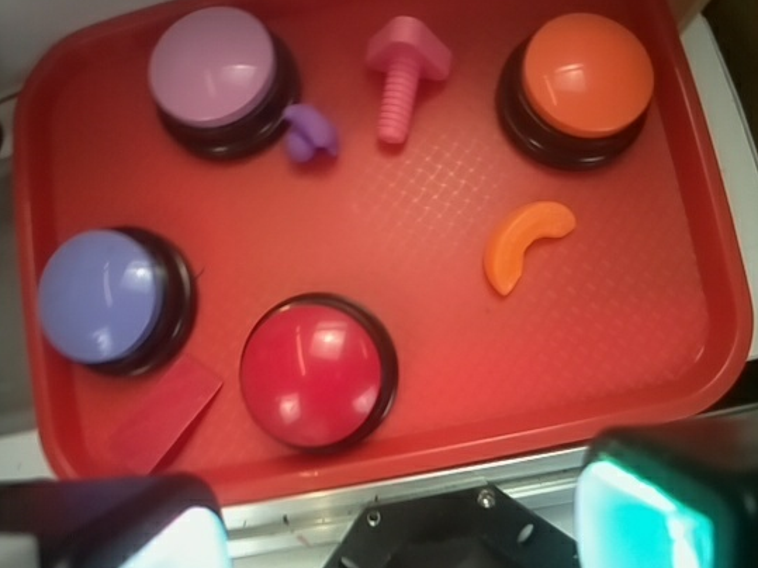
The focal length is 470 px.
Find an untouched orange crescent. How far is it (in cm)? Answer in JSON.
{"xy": [526, 243], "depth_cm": 25.8}
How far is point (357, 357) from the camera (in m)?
0.232
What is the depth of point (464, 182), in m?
0.270
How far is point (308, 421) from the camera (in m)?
0.232
